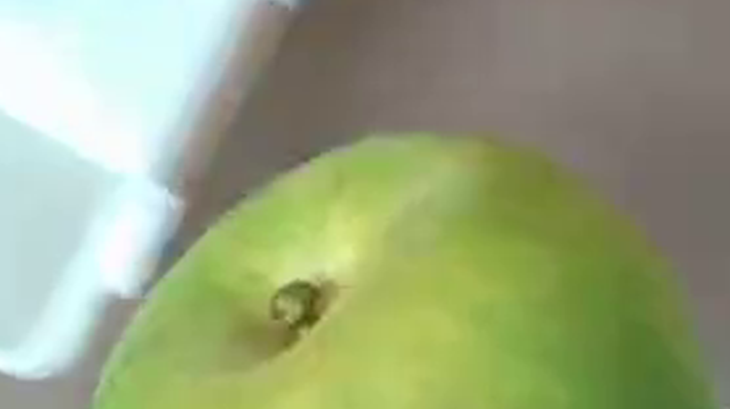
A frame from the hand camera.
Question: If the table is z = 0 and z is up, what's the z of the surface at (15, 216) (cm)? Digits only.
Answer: 4.4

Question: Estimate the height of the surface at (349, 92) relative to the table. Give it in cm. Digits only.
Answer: 0.0

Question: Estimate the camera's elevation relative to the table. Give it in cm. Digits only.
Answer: 32.2

